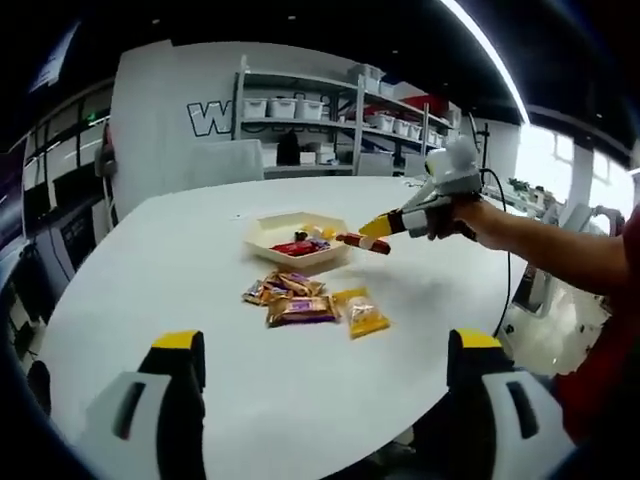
So how far away from us is the spot at <185, 243> in this picture? In centimetres, please. 40.7
From the camera's point of view, is the spot at <464, 192> or the spot at <251, 381> farther away? spot at <464, 192>
How far off is the spot at <308, 202> from whoever took this picture? In centimetres, please. 72.6
